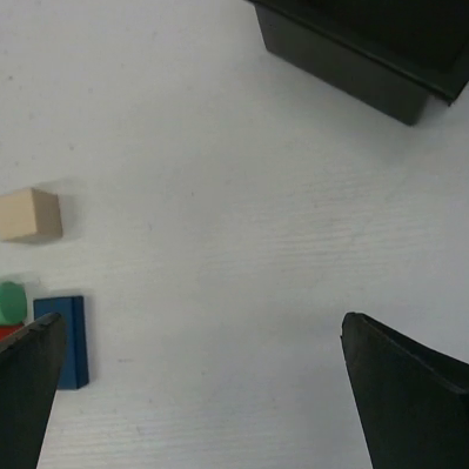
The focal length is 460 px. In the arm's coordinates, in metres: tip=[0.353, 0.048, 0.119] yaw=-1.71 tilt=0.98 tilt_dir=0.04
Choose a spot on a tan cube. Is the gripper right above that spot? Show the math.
Tan cube: at (27, 214)
Going straight down, the gripper lands at: (265, 305)
Offset right in the image ≈ -0.142 m
Offset up in the image ≈ 0.055 m
Image right, in the arm's axes = (cos(yaw), sin(yaw)) = (cos(-1.71), sin(-1.71)) = (-0.139, -0.990)
Image up, in the arm's axes = (-sin(yaw), cos(yaw)) = (0.990, -0.139)
Move = offset right × image right + offset up × image up = -0.142 × (-0.139, -0.990) + 0.055 × (0.990, -0.139) = (0.074, 0.133) m
Goal = tip + move = (0.353, 0.048) + (0.074, 0.133) = (0.427, 0.181) m
Distance to move = √(0.074² + 0.133²) = 0.152 m
Lined up (within 0.02 m)? 0.152 ≥ 0.02, so no
